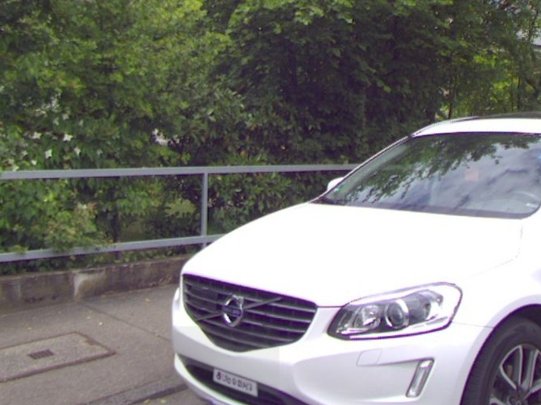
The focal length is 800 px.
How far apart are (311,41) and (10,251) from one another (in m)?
4.15

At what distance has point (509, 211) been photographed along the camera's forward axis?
3922 mm

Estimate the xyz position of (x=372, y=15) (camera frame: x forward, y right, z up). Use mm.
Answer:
(8684, 1110, 1976)

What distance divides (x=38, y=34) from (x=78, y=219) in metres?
1.81

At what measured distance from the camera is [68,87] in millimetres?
7192

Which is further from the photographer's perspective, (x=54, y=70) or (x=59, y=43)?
(x=59, y=43)

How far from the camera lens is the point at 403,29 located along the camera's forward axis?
9472 mm

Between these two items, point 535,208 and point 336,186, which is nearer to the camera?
point 535,208

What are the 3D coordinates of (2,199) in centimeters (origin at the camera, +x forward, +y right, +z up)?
(687, -234, 3)

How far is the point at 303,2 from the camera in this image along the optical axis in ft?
24.6

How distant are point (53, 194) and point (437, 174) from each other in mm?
3032

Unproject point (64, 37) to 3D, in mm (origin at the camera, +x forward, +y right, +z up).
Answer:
(7135, -1897, 1453)

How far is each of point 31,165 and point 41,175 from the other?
0.37 ft

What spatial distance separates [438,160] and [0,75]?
3.87 meters

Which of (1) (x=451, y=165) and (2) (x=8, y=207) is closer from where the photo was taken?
(1) (x=451, y=165)

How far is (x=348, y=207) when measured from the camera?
433 cm

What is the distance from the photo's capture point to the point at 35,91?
277 inches

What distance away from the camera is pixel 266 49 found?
9.25m

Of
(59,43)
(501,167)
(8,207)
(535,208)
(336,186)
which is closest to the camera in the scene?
(535,208)

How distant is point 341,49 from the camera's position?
895cm

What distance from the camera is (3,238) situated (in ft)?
21.6

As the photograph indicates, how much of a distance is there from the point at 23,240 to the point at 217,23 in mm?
3594

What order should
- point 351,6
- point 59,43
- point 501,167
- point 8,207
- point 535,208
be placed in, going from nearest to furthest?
point 535,208 < point 501,167 < point 8,207 < point 59,43 < point 351,6
